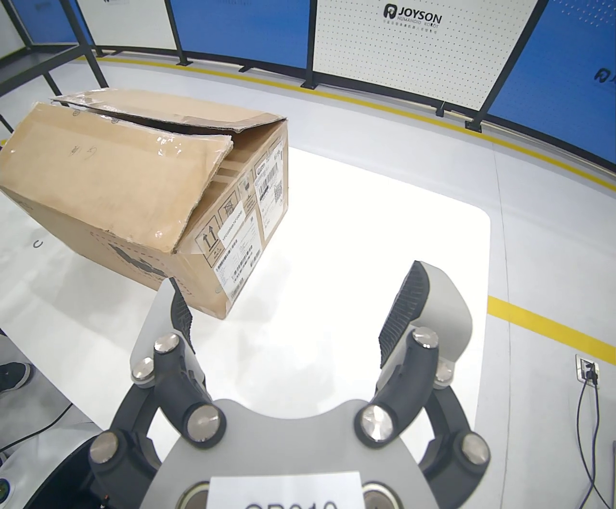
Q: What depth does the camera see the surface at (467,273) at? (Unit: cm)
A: Maybe 36.8 cm.
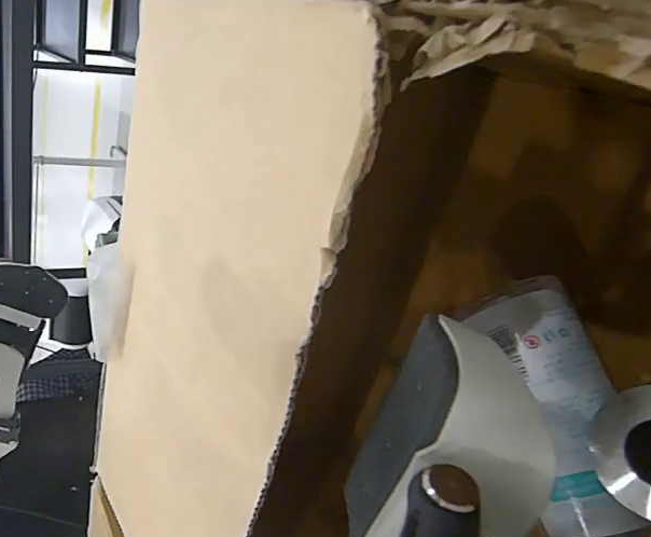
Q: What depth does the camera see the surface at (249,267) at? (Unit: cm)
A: Maybe 12.9 cm.
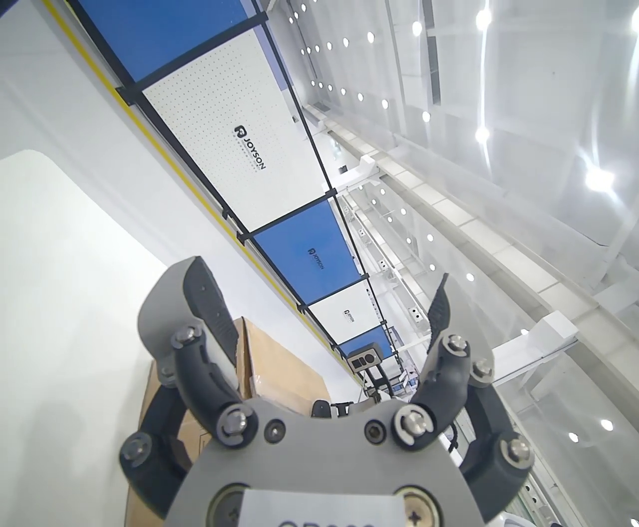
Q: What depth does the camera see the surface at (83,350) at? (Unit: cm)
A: Maybe 27.2 cm.
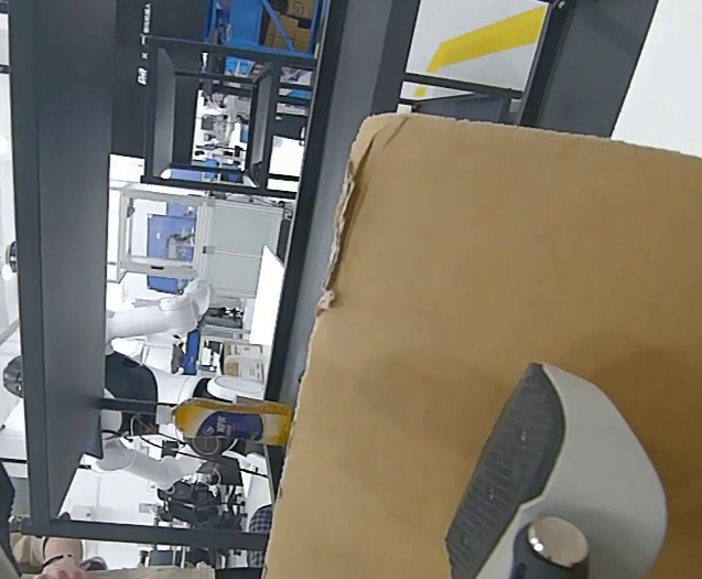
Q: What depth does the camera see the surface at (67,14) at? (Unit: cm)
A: Maybe 53.5 cm.
